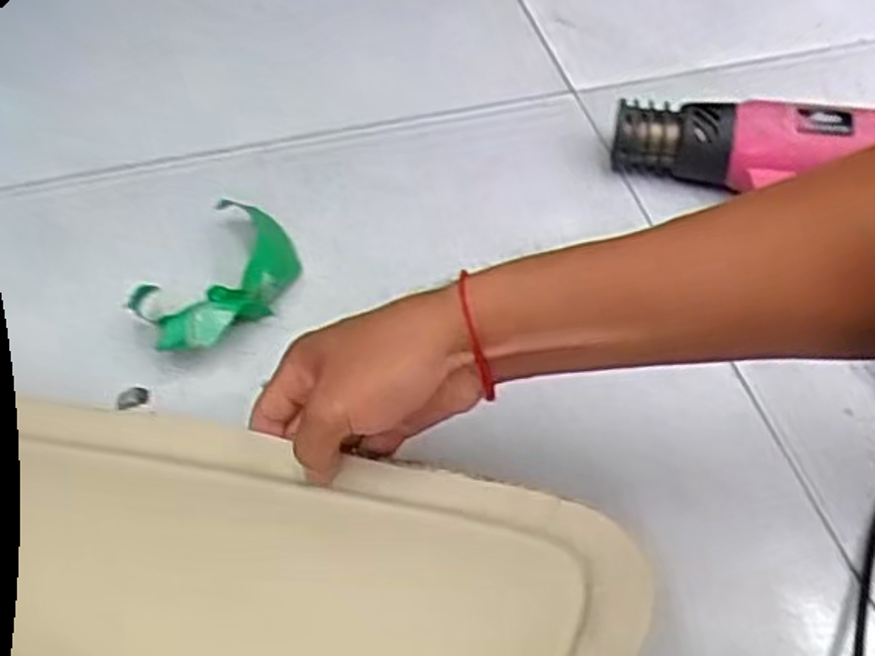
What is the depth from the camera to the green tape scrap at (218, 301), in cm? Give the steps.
Edge pixels: (279, 223), (157, 349)
Physical span parallel to the image plane ≈ 12.2 cm
Span in pixels = sqrt((279 - 157)^2 + (349 - 223)^2) = 175 px
Focal length ≈ 890 px
Depth = focal length * physical span / span in pixels = 890 * 12.2 / 175 = 62.0 cm
